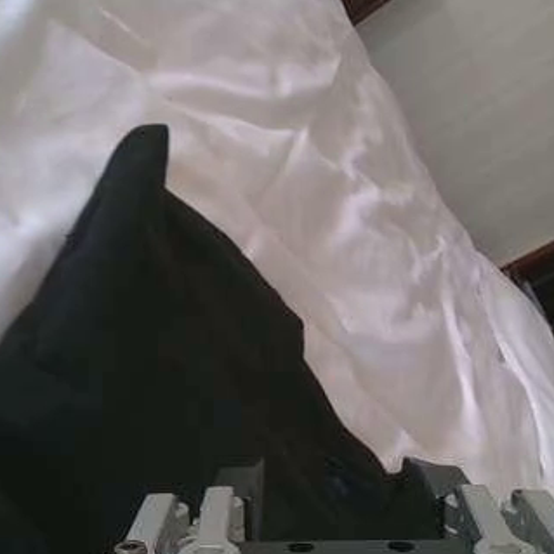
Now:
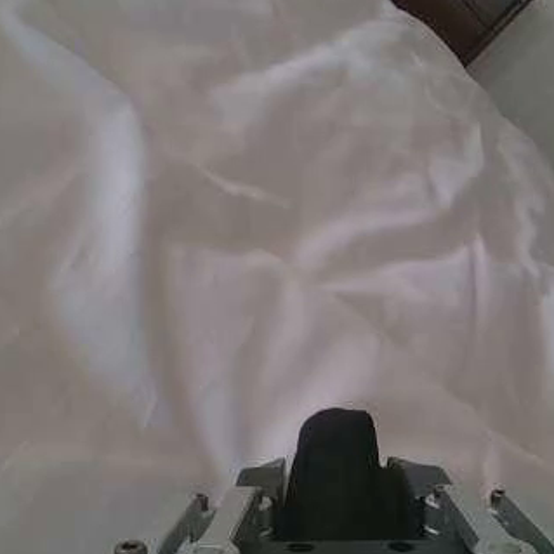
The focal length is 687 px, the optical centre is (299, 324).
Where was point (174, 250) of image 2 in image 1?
[55, 28]
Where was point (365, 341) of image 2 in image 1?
[184, 135]
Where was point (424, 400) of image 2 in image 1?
[218, 184]
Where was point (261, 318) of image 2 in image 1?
[110, 93]
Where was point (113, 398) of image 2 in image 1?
[2, 91]
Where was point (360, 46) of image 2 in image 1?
out of view
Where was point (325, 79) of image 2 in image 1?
out of view
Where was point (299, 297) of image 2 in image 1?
[141, 93]
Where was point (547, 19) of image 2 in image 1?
out of view
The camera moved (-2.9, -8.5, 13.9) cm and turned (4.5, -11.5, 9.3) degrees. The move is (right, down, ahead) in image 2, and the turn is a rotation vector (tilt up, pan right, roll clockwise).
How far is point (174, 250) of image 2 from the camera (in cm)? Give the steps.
Match in image 1: (55, 28)
Lens distortion: small
Without the rotation = (55, 28) rotated by (-4.5, 11.5, -9.3) degrees = (170, 132)
Parallax in y = 132 - 250 = -118 px
Pixels from centre = 132 - 324 = -192 px
Depth = (focal length * move down - pixels from centre * move ahead) / parallax = (687 * (-8.5) - (-192) * 13.9) / (-118) = (-5839.5 - (-2668.8)) / (-118) = -3170.7 / (-118) = 26.9 cm
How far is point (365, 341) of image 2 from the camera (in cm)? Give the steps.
Match in image 1: (184, 135)
Lens distortion: small
Without the rotation = (184, 135) rotated by (-4.5, 11.5, -9.3) degrees = (300, 204)
Parallax in y = 204 - 341 = -137 px
Pixels from centre = 204 - 324 = -120 px
Depth = (focal length * move down - pixels from centre * move ahead) / parallax = (687 * (-8.5) - (-120) * 13.9) / (-137) = (-5839.5 - (-1668)) / (-137) = -4171.5 / (-137) = 30.4 cm
